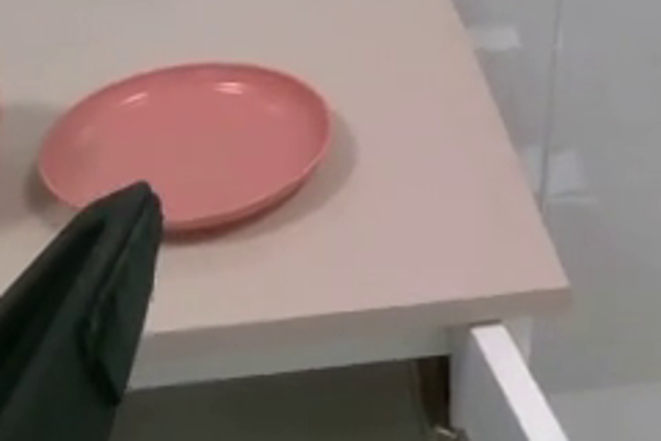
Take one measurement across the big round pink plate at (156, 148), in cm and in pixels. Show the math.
Real size: about 16.7 cm
Endpoints: (42, 148), (326, 148)
Size in the image = 326 - 42 = 284 px
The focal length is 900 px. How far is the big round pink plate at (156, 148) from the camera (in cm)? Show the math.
Depth = focal length * real size / size in the image = 900 * 16.7 / 284 = 52.9 cm
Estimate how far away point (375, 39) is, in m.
0.657
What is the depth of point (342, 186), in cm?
52.2
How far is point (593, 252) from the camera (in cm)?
126.8
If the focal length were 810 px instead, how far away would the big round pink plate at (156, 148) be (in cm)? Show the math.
Depth = focal length * real size / size in the image = 810 * 16.7 / 284 = 47.6 cm
